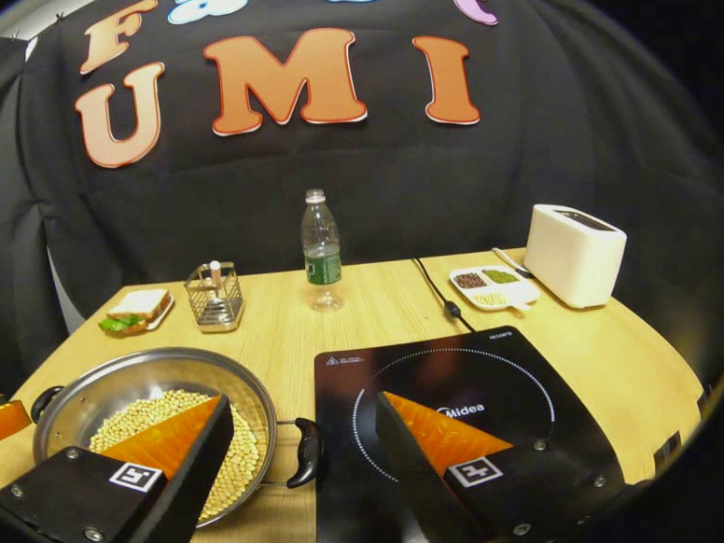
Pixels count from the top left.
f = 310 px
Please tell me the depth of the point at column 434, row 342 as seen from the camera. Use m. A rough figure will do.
roughly 0.35 meters
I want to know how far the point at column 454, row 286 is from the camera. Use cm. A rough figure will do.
roughly 56 centimeters
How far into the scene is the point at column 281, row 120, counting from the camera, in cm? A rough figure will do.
roughly 55 centimeters
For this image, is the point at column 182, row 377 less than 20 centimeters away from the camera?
no
